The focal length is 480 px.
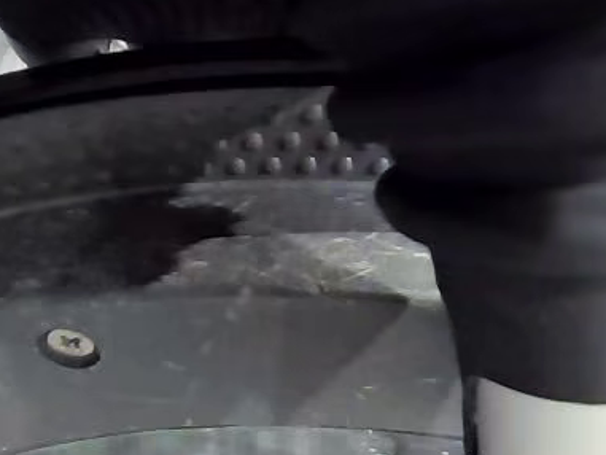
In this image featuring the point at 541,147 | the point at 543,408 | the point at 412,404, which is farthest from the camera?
the point at 412,404

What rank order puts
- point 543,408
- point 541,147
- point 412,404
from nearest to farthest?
point 541,147
point 543,408
point 412,404

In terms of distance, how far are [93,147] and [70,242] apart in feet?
0.062

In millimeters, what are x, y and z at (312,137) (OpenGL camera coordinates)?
(2, 16, -87)

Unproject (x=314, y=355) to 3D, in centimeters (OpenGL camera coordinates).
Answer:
(0.2, -2.7, -10.0)

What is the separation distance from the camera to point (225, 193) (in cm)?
8.8

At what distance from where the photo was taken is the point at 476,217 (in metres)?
0.065

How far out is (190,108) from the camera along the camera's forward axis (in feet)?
0.275

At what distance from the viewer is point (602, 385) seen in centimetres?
7.5

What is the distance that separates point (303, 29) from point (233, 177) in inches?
1.06

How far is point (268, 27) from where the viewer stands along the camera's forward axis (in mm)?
80

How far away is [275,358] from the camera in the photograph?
10.2cm

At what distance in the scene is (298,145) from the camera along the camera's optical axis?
86 mm

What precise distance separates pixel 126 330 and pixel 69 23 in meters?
0.059

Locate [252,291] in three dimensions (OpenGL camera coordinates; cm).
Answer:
(-1.1, -1.4, -10.0)

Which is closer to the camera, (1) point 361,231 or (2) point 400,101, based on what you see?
(2) point 400,101

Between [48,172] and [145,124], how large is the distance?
0.020 metres

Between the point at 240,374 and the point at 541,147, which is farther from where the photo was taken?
the point at 240,374

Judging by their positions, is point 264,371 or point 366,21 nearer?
point 366,21

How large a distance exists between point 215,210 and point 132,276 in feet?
0.072

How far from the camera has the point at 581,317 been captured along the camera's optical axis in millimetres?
68

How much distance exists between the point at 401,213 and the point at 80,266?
0.061 metres

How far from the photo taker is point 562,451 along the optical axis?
85mm
